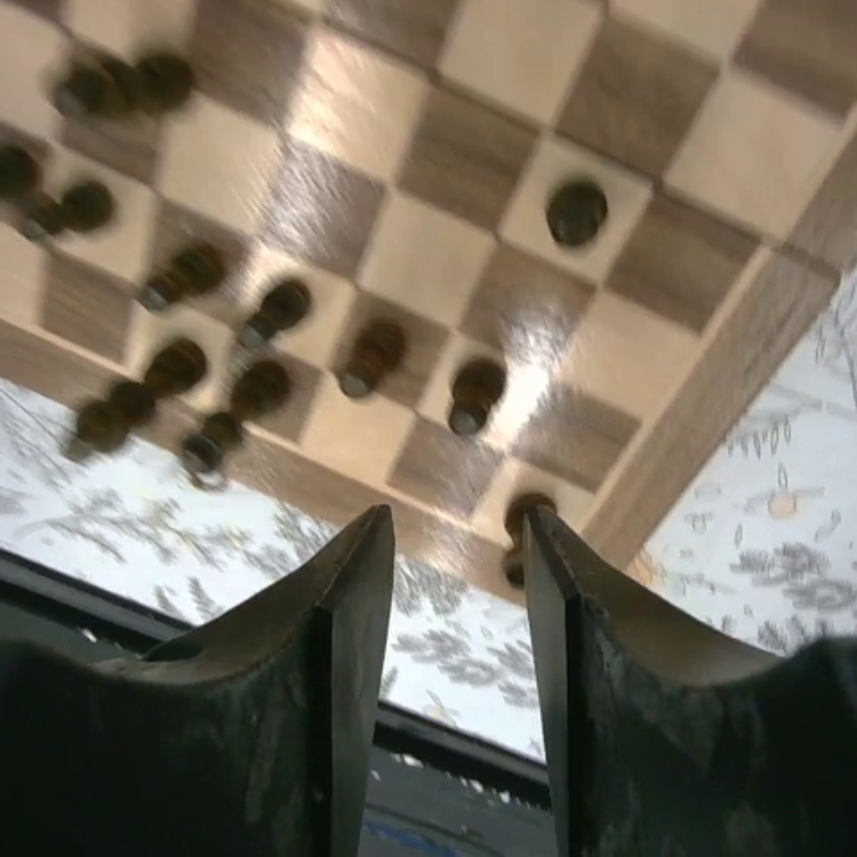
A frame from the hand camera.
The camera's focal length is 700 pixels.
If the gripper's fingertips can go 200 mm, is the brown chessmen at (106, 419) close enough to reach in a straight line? yes
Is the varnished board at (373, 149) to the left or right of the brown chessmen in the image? right
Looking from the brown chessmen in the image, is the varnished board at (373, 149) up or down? up
